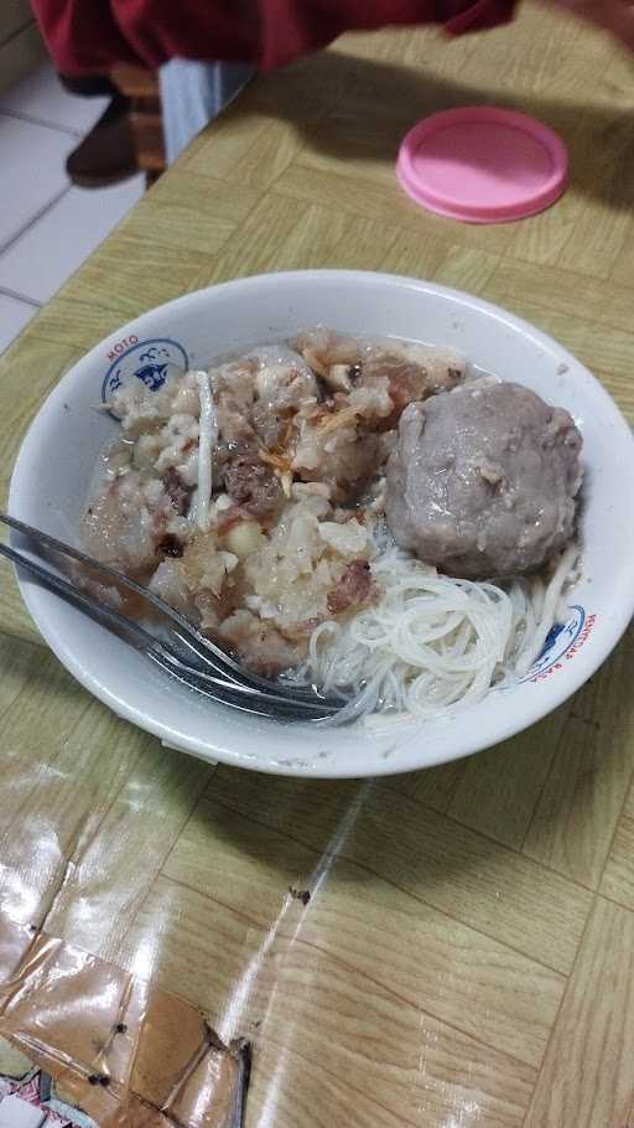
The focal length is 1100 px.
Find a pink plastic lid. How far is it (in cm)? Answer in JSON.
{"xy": [483, 164], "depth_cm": 51.3}
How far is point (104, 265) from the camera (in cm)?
49.2
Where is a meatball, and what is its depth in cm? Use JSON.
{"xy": [483, 480], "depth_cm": 34.7}
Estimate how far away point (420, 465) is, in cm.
35.7
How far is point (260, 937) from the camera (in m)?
0.336
